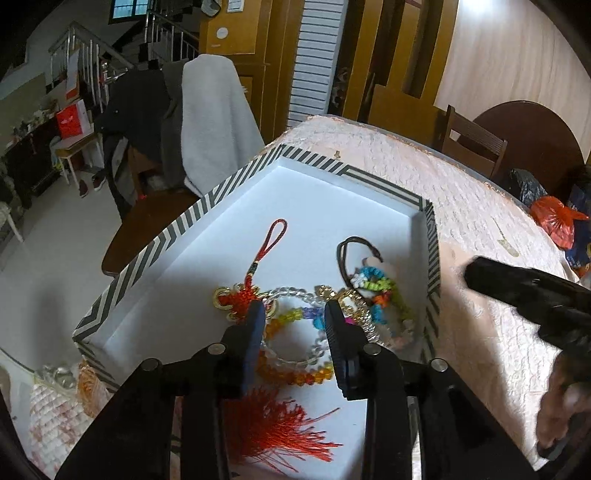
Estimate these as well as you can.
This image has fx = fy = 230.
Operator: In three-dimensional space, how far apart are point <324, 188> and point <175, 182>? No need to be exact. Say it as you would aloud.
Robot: six hundred seventy millimetres
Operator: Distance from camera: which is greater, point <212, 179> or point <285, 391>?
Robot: point <212, 179>
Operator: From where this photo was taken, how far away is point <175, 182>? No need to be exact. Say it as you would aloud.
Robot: seven hundred thirty-one millimetres
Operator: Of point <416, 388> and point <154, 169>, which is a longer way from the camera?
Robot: point <154, 169>
